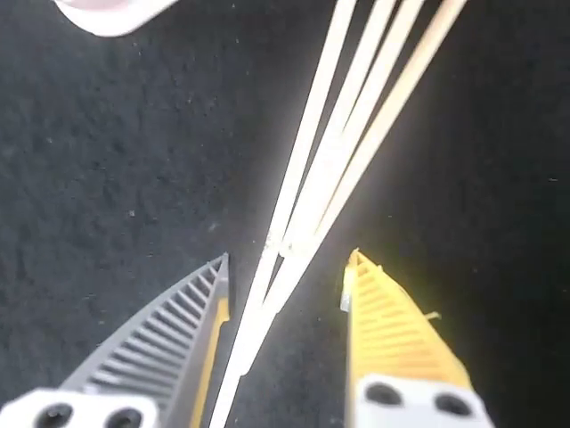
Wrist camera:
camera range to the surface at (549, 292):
144 millimetres
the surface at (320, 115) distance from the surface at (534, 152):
74 millimetres
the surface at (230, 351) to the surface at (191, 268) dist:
36 millimetres
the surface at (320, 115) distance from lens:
141 millimetres
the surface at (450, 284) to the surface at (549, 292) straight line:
34 millimetres
